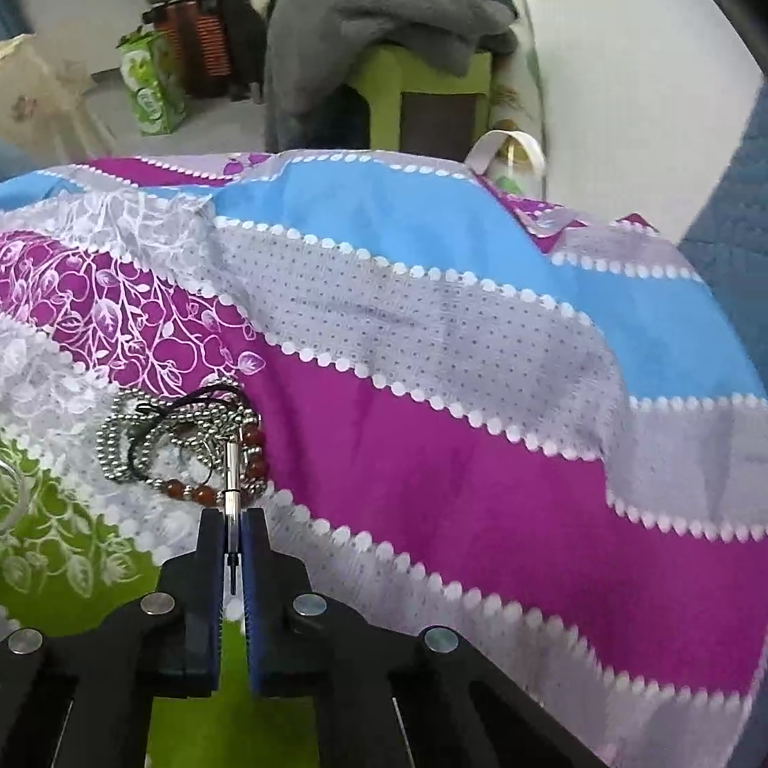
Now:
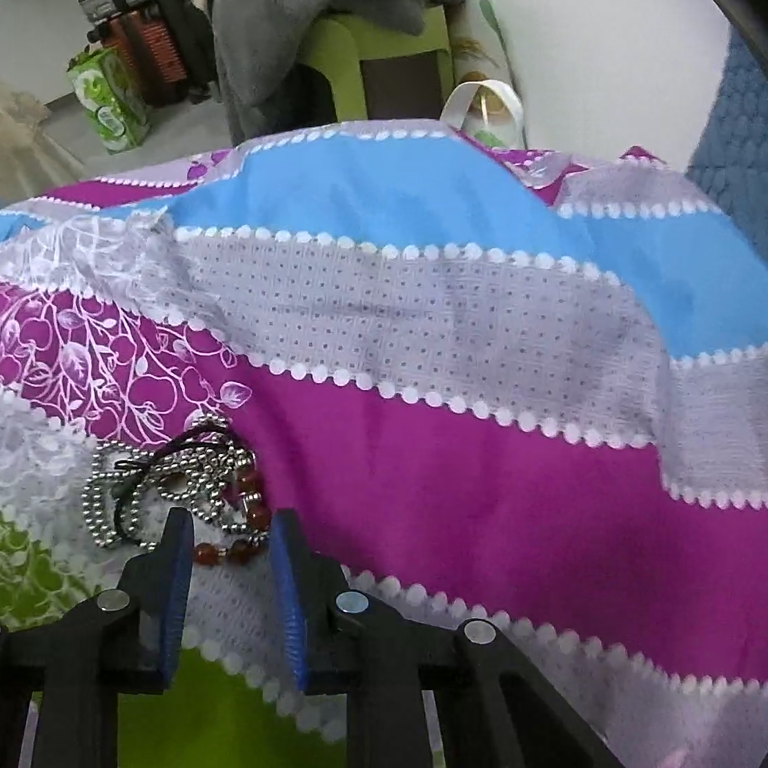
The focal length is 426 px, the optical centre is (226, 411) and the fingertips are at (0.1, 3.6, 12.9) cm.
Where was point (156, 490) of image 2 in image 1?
[167, 436]
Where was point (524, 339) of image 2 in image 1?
[501, 356]
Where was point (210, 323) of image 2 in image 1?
[237, 301]
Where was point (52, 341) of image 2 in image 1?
[87, 294]
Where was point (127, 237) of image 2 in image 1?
[172, 215]
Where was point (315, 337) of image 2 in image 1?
[325, 328]
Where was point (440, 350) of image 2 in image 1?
[429, 356]
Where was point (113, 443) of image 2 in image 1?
[134, 390]
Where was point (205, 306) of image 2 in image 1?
[234, 286]
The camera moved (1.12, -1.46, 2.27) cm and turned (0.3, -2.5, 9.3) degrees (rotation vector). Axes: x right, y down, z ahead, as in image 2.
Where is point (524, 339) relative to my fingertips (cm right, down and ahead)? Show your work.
Match in image 1: (501, 356)
Lens distortion: too large to triangulate
Depth ≈ 11.4 cm
Right of the camera ≈ 9.9 cm
Down from the camera ≈ -2.4 cm
From the fingertips = (right, down, depth) - fingertips = (9.9, -2.4, 11.4) - (0.1, 3.6, 12.9) = (9.8, -6.0, -1.5) cm
Between the fingers? no
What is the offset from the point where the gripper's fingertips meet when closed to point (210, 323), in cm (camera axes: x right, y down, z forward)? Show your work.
Match in image 1: (237, 301)
Lens distortion: small
Corrected for the turn = (237, 301) rotated by (-0.3, 2.5, -9.3) degrees = (238, 301)
Disparity in x = 238 - 210 = 28 px
Pixels from centre = 238 - 226 = 12 px
Depth = (focal length × move right - pixels from centre × move ahead) / disparity = (426 × 1.12 - 12 × 2.27) / 28 = (477.12 - 27.24) / 28 = 449.88 / 28 = 16.1 cm
Right of the camera = (x - centre x) × depth / focal length = (210 - 226) × 16.1 / 426 = -0.6 cm
Down from the camera = (y - centre y) × depth / focal length = (323 - 411) × 16.1 / 426 = -3.3 cm
From the fingertips = (right, down, depth) - fingertips = (-0.6, -3.3, 16.1) - (0.1, 3.6, 12.9) = (-0.7, -6.9, 3.2) cm
Between the fingers? no
